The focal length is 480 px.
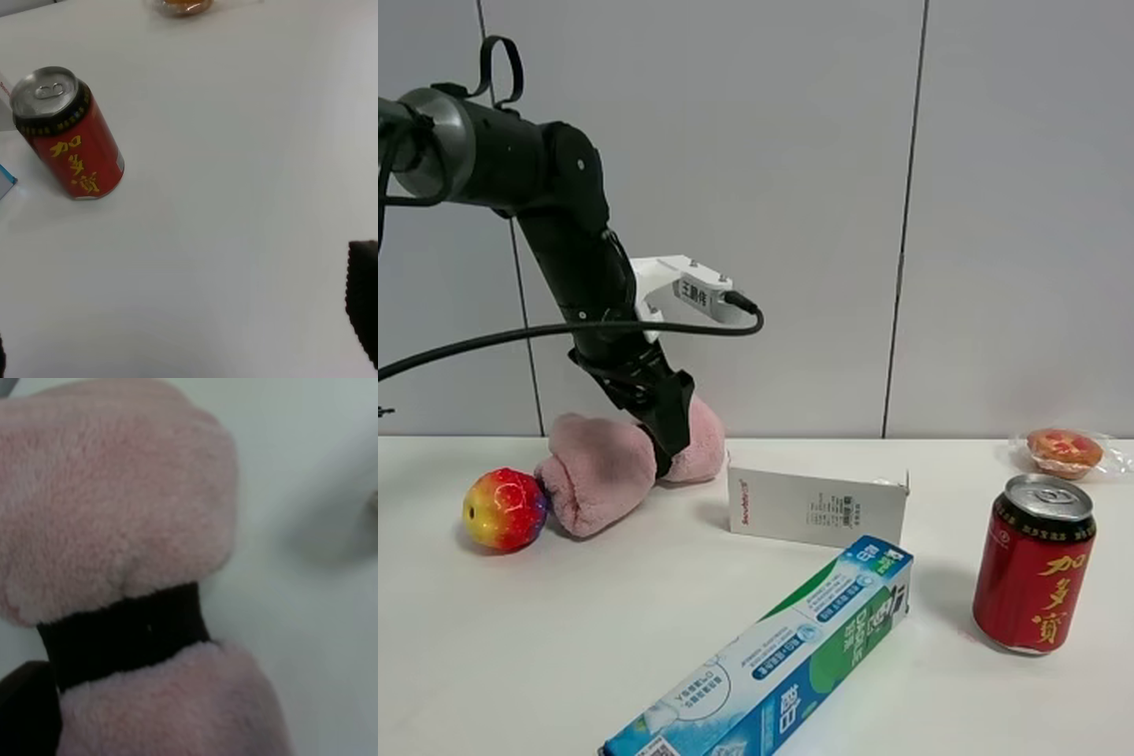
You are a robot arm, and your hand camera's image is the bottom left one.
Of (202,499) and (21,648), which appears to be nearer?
(202,499)

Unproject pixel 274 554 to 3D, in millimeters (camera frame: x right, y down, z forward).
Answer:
(34, -5, 189)

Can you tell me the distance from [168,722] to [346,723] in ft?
0.289

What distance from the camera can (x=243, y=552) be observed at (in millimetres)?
190

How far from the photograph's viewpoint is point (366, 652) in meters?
0.183

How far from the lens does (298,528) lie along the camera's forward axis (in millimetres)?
187

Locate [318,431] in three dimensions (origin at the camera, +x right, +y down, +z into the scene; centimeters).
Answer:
(5.0, -5.2, 18.6)

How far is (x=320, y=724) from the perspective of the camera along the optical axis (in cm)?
18.6

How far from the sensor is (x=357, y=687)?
0.602 feet

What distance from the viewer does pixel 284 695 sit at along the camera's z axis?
18.8 cm

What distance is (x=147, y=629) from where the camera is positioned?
0.490 feet

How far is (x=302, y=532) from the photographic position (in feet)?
0.612

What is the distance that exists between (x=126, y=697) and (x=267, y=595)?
7.9 cm

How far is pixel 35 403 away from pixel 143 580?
0.060 meters

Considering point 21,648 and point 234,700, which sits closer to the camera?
point 234,700

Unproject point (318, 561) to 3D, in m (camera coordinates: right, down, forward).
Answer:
(0.050, -0.002, 0.186)

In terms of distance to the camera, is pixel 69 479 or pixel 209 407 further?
pixel 209 407

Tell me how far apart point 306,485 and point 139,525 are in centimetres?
8.2

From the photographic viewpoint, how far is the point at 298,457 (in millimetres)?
187

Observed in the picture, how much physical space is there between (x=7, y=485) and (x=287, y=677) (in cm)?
12.3
